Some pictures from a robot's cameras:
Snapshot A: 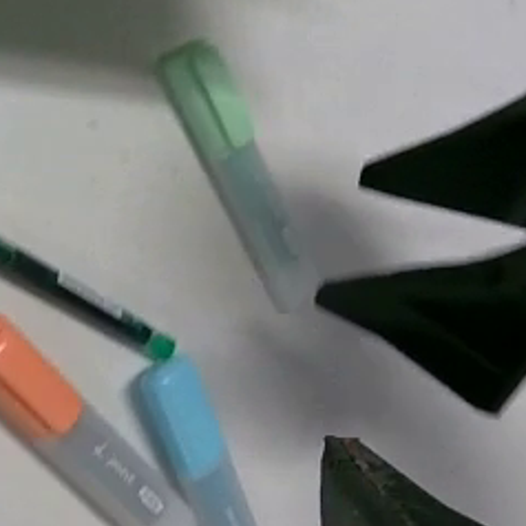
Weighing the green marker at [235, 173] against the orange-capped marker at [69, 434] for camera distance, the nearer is the orange-capped marker.
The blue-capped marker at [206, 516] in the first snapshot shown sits 0.342 m from the camera.
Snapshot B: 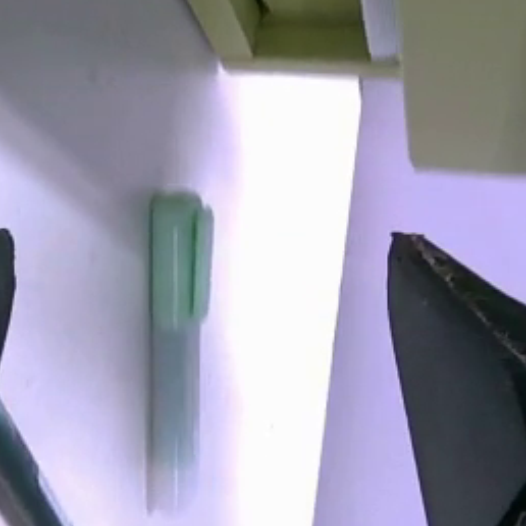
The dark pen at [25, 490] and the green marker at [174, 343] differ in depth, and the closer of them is the dark pen.
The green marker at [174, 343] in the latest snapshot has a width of 0.018 m.
